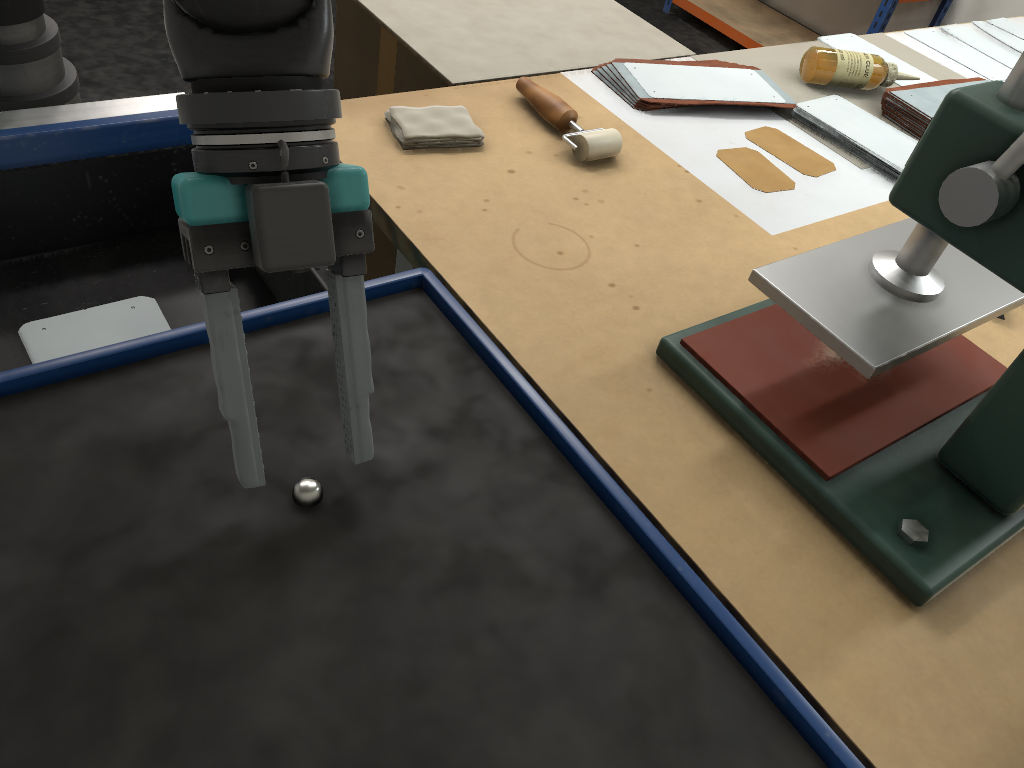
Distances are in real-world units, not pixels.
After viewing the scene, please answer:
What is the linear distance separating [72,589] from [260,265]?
17.5 centimetres

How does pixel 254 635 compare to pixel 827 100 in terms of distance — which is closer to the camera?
pixel 254 635

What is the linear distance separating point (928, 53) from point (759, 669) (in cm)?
144.8

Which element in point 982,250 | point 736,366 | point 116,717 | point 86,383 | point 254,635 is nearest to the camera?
point 116,717

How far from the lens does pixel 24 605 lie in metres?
0.366

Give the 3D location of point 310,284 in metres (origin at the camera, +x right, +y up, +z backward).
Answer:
(-0.165, 0.081, -0.670)

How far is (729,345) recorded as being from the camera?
71.4 centimetres

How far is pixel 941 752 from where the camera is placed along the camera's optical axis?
0.507 meters

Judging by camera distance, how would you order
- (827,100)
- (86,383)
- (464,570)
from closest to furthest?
(464,570) < (86,383) < (827,100)

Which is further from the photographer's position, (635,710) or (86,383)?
(86,383)

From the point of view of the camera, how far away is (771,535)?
607 mm

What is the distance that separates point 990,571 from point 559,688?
0.414 meters

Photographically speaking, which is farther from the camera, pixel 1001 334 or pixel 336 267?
pixel 1001 334

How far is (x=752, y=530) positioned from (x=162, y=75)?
2418 millimetres

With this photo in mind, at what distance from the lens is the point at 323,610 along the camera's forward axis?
0.390m

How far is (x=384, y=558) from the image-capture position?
41.7cm

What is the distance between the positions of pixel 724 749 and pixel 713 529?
0.237 m

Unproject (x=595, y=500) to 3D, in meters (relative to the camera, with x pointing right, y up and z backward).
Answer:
(0.048, -0.067, -0.468)

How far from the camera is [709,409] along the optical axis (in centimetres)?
69.3

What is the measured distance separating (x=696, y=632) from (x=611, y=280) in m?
0.445

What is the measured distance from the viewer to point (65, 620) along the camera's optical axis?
36.5cm

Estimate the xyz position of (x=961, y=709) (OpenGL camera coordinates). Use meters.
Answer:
(0.291, -0.211, -0.531)

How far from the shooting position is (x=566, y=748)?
364 mm
